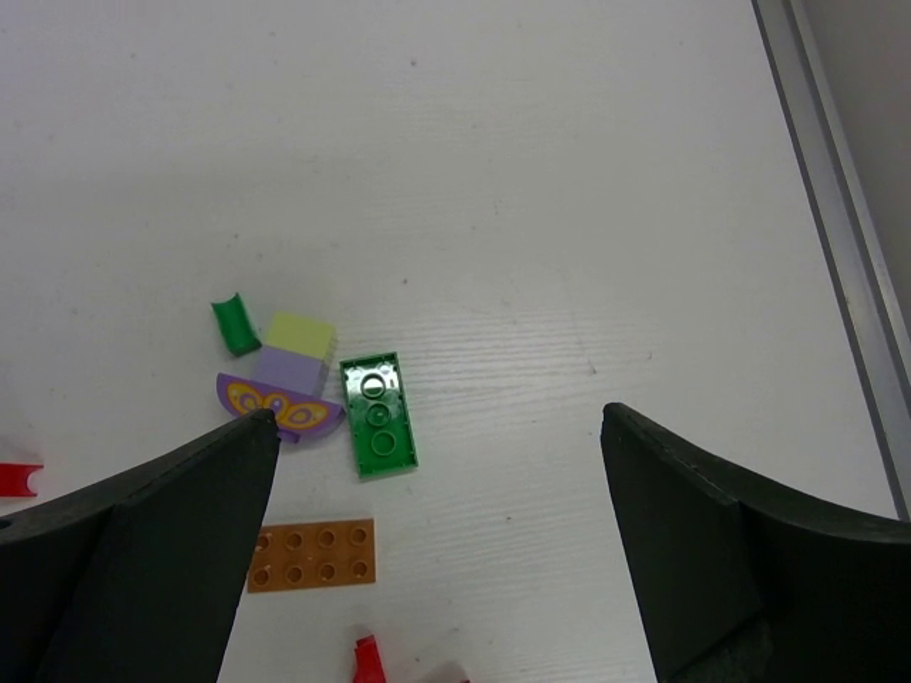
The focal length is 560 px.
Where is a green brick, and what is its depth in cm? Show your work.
Position in the image: (372, 380)
Edges: (368, 358), (388, 473)
Apparent size = sqrt((388 - 368)^2 + (473 - 358)^2) = 117 px
Real size ≈ 6.4 cm
Distance from the camera = focal length * real size / apparent size = 560 * 6.4 / 117 = 30.6 cm
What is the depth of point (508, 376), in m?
0.329
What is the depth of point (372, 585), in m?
0.292
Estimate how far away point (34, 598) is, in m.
0.064
